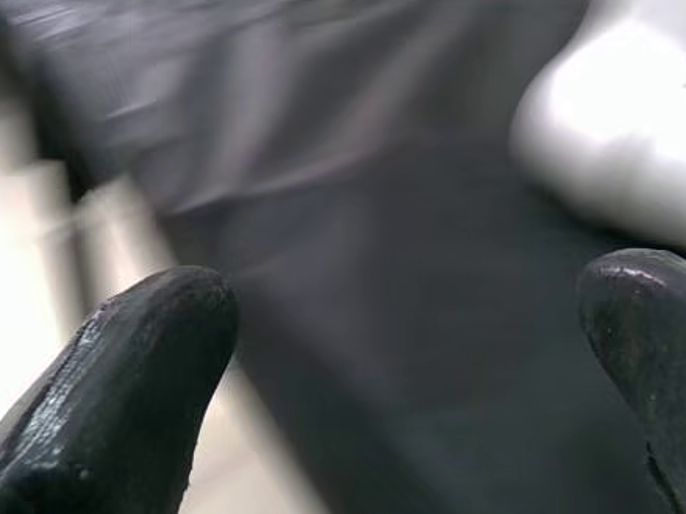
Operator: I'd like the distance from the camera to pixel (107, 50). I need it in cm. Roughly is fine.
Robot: I'd estimate 30 centimeters.
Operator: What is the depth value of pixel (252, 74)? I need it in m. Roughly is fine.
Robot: 0.27 meters.
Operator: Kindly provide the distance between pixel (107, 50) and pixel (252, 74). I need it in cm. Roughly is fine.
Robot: Just about 8 centimeters.
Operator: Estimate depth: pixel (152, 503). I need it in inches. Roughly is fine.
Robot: Pixel (152, 503) sits about 3 inches away.
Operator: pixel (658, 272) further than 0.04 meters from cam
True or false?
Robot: true
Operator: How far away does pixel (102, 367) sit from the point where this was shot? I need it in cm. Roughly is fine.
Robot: 7 centimeters.
